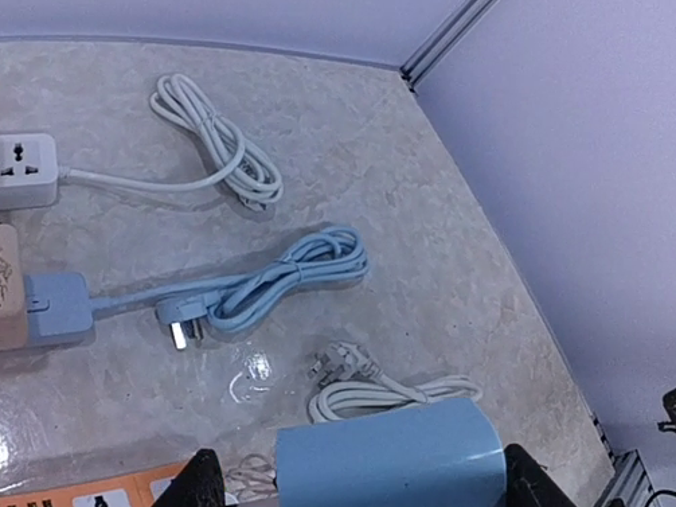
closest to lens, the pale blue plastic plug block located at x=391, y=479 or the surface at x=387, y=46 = The pale blue plastic plug block located at x=391, y=479.
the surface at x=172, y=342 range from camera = 13 in.
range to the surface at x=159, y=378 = 12 in.
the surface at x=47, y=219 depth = 13 in.
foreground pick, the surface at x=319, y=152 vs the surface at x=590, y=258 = The surface at x=319, y=152.
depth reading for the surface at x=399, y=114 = 26 in.
